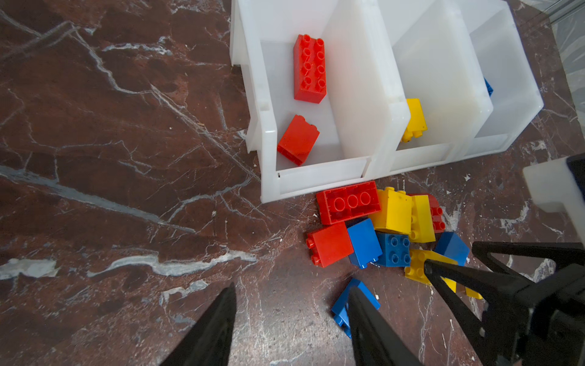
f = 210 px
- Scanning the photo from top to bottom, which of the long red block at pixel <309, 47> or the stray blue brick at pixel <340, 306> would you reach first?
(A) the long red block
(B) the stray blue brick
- (A) the long red block
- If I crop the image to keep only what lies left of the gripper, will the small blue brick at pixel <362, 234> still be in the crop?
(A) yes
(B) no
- (B) no
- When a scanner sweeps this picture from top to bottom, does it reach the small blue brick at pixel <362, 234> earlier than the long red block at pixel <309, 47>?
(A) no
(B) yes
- (A) no
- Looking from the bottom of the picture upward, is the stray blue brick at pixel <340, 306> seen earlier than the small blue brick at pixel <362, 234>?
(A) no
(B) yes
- (B) yes
